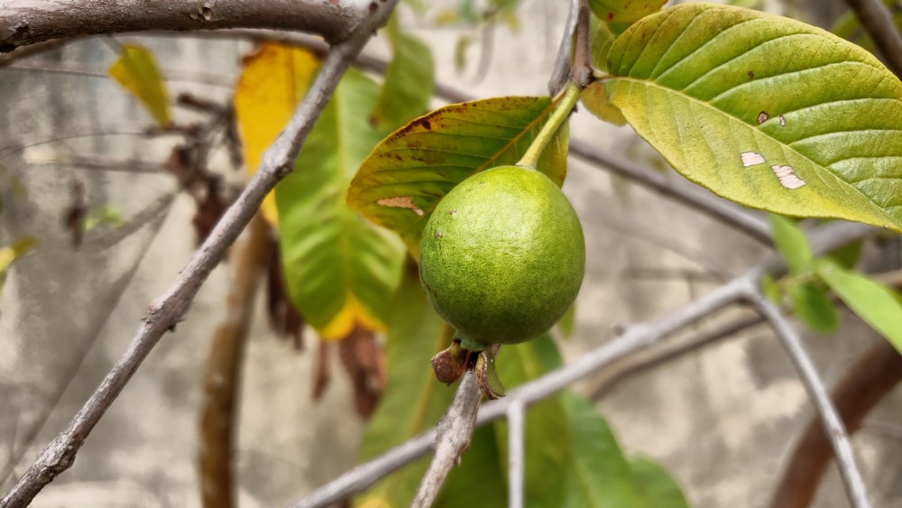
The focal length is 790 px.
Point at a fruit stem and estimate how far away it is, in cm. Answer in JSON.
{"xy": [551, 125], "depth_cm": 19.3}
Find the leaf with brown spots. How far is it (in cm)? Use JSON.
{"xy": [448, 158], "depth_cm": 20.6}
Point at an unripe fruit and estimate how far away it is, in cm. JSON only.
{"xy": [502, 256], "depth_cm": 18.2}
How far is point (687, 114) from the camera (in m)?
0.190
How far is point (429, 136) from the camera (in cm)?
19.9
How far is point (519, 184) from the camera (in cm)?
18.7
